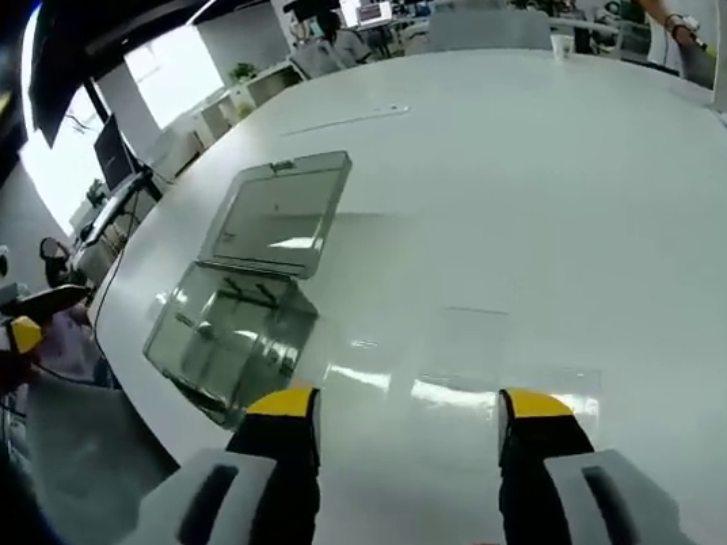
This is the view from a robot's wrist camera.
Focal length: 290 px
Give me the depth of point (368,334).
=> About 20.7 cm
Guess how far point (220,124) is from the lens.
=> About 384.1 cm
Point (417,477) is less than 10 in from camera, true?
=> Yes
